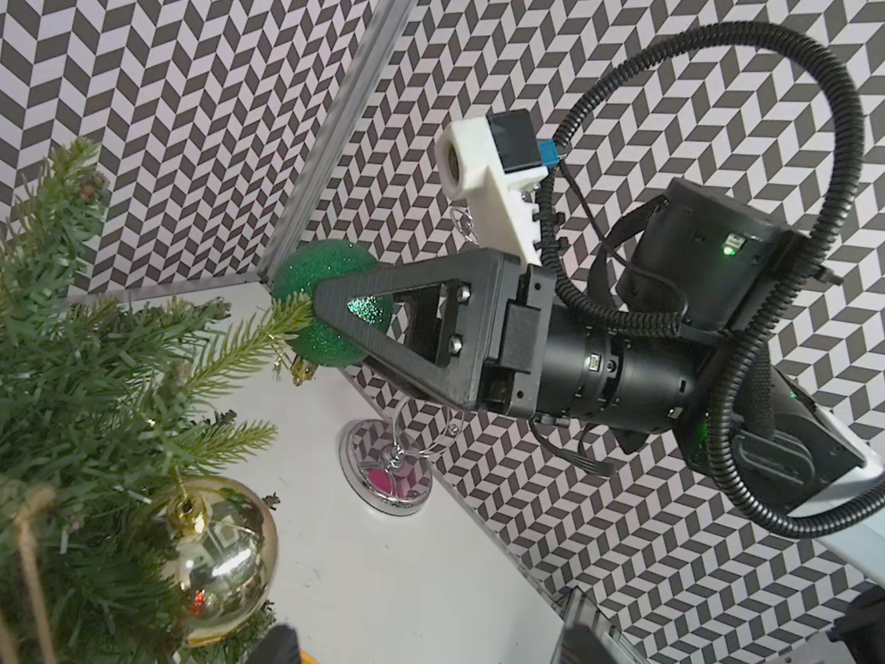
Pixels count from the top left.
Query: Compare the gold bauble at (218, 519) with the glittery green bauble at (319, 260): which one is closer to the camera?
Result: gold bauble
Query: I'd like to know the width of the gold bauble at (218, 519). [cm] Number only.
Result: 3.9
